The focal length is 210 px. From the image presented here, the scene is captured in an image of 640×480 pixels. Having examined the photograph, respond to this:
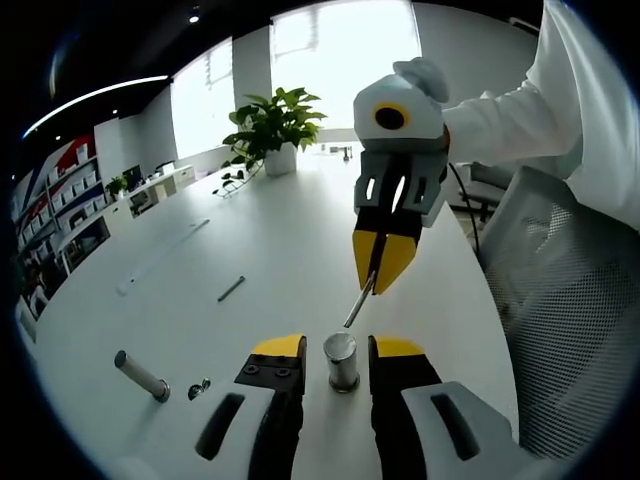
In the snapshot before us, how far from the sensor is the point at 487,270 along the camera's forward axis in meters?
0.254

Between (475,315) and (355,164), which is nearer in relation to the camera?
(475,315)

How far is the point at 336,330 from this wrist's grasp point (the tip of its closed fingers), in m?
0.086

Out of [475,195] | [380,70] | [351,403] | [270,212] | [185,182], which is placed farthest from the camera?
[185,182]

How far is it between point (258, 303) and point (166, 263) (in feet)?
0.827

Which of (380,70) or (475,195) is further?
(380,70)

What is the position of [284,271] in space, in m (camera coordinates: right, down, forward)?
(-0.068, 0.037, 0.282)

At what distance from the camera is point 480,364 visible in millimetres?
138

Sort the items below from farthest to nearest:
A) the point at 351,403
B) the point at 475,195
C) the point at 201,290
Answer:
the point at 475,195
the point at 201,290
the point at 351,403

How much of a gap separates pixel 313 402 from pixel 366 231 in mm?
147

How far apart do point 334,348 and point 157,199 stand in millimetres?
3956

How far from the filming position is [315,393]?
0.141 metres

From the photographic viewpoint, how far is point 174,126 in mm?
2649

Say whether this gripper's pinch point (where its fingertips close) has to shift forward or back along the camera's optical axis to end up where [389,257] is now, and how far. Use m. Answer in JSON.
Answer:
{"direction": "forward", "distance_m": 0.036}

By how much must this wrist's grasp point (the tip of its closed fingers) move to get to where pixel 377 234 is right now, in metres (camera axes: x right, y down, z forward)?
(0.030, -0.066, 0.044)

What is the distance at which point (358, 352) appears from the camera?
0.570ft

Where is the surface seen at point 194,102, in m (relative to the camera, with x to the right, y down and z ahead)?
(-2.327, -2.363, 2.339)

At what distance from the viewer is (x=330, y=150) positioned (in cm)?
123.5

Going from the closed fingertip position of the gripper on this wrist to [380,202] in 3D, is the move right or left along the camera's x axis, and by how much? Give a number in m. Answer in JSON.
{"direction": "right", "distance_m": 0.035}

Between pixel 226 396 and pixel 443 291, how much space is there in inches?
9.53

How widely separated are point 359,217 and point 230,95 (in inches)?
129.51

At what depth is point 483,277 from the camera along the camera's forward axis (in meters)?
0.234

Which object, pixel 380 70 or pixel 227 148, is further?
pixel 227 148

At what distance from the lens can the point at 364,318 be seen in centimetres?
20.7

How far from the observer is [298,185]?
24.71 inches

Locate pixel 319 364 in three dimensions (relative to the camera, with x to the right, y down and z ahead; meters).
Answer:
(-0.013, 0.107, 0.166)

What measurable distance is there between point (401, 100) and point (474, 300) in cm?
22.4
